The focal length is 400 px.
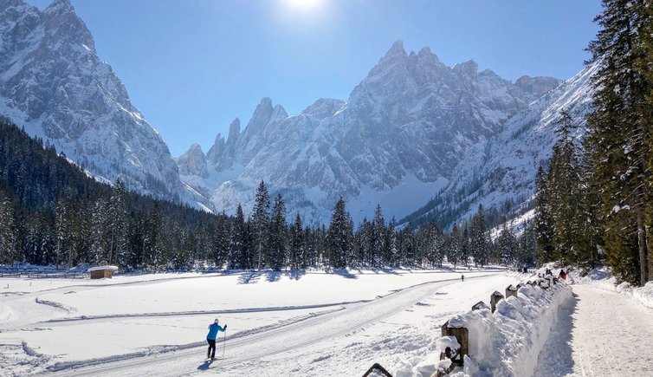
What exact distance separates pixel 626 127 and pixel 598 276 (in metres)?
17.3

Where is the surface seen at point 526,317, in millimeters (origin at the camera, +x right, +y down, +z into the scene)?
(5945, 3826, 11766)

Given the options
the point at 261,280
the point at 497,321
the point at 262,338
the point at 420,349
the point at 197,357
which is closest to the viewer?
the point at 497,321

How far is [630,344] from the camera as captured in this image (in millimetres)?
11500

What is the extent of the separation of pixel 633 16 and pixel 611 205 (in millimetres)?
11209

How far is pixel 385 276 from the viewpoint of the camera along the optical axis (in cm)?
7550

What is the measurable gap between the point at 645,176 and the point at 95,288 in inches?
2030

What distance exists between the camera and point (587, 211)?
3975 centimetres

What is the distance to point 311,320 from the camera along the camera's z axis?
25.2m

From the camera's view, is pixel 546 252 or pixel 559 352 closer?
pixel 559 352

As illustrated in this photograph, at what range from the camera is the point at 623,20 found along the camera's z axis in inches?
926

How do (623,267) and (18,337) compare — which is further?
(623,267)

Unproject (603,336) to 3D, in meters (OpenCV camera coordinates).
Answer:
(8.86, 4.74, 12.71)

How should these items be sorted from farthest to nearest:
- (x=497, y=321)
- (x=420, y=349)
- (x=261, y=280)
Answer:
(x=261, y=280) → (x=420, y=349) → (x=497, y=321)

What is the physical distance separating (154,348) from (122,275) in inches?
2453

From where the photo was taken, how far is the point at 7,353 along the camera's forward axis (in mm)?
16125

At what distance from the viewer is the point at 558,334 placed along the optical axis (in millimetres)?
13305

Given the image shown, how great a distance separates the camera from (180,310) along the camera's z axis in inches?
1129

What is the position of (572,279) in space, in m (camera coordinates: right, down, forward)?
(23.95, 8.84, 38.56)

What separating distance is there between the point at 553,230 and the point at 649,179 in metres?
38.7

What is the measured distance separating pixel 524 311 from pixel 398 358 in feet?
14.5

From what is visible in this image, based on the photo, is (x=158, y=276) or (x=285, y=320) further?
(x=158, y=276)

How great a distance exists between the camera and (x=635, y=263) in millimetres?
25453
